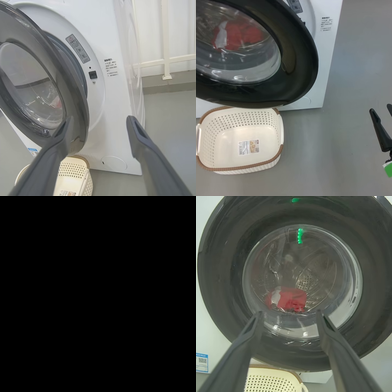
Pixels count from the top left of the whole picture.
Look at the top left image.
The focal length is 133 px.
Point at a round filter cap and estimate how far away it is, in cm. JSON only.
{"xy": [113, 163], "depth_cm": 51.2}
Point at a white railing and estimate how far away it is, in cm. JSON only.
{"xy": [166, 54], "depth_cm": 91.4}
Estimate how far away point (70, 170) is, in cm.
57.6
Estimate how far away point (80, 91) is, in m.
0.259
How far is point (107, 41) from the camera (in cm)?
30.3
